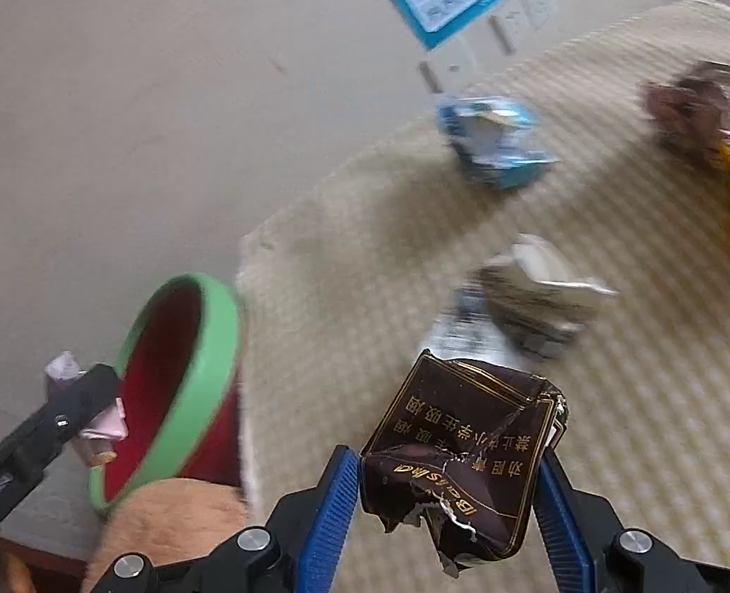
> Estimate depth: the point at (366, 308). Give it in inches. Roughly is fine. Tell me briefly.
The point at (366, 308) is at a depth of 10 inches.
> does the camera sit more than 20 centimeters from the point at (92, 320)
yes
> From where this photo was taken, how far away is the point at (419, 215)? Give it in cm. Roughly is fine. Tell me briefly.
From the viewpoint of this photo, the point at (419, 215) is 28 centimeters away.
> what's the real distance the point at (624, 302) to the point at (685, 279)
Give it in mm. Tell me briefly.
The real-world distance between the point at (624, 302) and the point at (685, 279) is approximately 32 millimeters.
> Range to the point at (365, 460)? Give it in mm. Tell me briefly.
From the viewpoint of this photo, the point at (365, 460) is 108 millimeters away.
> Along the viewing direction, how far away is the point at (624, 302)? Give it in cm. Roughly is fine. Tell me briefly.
The point at (624, 302) appears at a camera distance of 17 centimeters.
